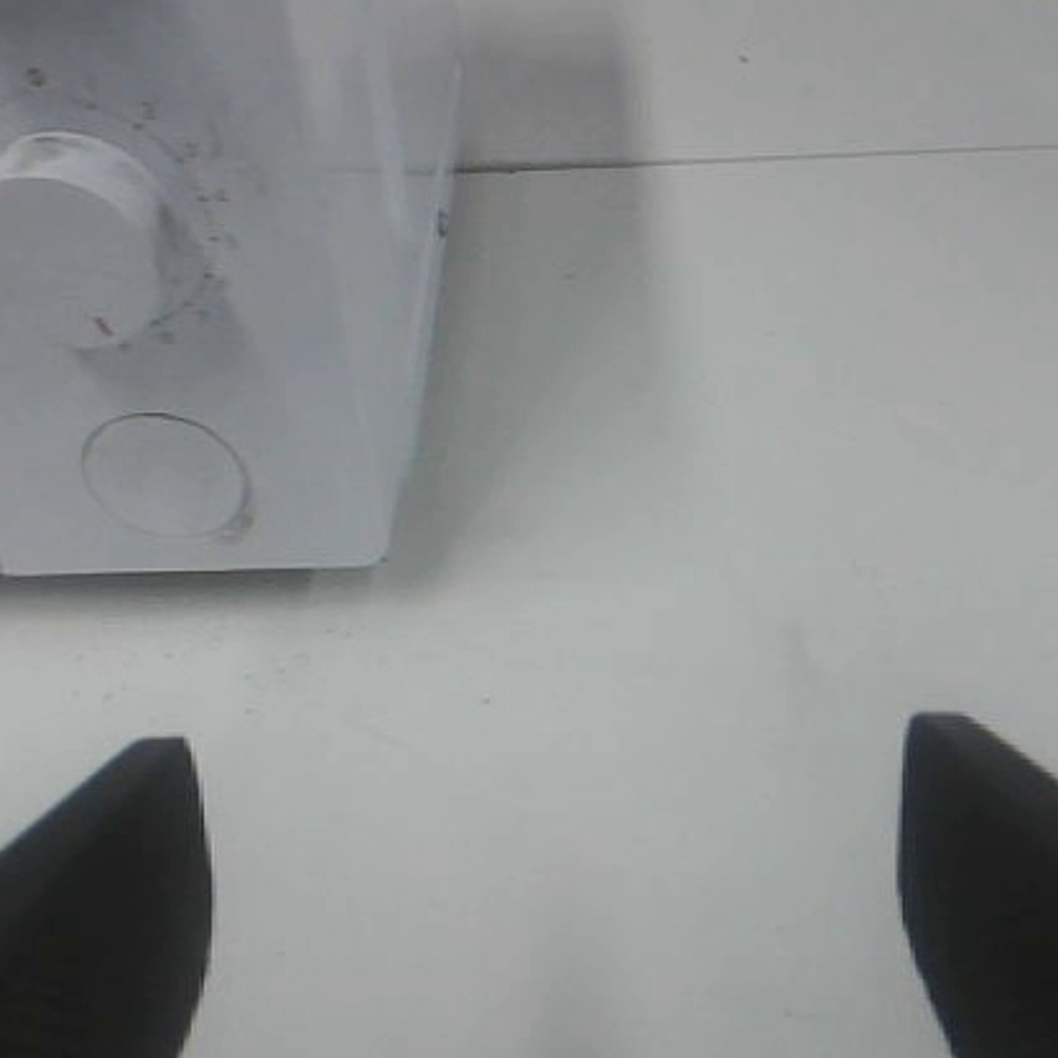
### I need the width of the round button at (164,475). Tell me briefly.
It measures about 0.035 meters.

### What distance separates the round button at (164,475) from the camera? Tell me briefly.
Somewhere near 0.276 meters.

